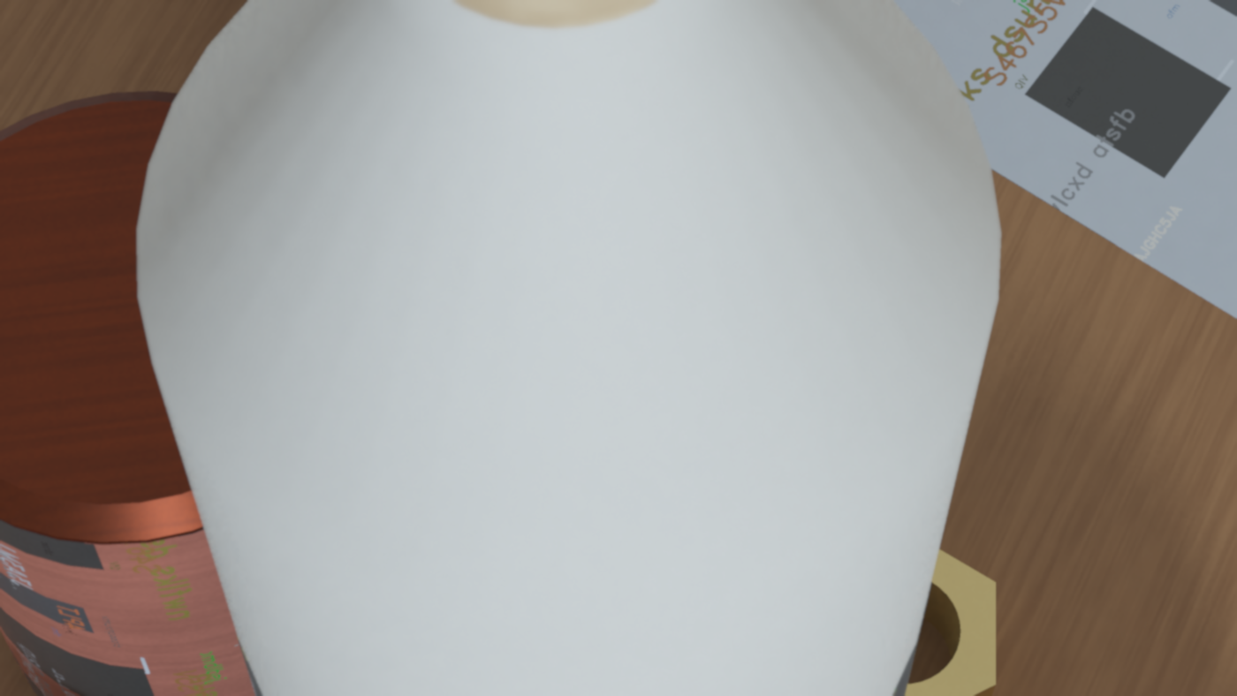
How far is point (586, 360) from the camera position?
0.911ft

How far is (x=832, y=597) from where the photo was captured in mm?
312

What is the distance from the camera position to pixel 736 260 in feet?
0.908

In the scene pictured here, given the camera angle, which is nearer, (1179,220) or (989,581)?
(989,581)

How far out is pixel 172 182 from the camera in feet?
1.012

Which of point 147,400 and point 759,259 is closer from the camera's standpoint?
point 759,259

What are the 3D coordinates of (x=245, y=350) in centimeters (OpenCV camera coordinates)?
(-3.5, 0.0, 29.5)

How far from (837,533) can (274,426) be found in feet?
0.180

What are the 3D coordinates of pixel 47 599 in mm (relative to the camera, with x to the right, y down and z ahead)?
(-85, 38, 465)

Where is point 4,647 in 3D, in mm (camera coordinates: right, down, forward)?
(-107, 53, 544)

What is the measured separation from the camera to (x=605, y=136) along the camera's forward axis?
0.867 feet

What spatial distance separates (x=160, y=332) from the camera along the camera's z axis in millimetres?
308

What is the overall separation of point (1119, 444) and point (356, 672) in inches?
10.46

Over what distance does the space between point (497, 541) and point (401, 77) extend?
4.8 centimetres

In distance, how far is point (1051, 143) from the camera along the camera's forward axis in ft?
1.929

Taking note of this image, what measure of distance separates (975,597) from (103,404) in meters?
0.163

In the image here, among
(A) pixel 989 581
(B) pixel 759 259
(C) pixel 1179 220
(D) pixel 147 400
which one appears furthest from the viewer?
(C) pixel 1179 220

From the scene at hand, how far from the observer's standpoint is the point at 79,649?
0.482m

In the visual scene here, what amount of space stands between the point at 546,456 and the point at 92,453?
6.68 inches

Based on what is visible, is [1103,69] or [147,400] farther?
[1103,69]

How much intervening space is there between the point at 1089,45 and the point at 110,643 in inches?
9.15

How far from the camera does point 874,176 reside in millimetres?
289

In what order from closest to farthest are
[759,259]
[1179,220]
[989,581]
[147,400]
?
[759,259] < [147,400] < [989,581] < [1179,220]
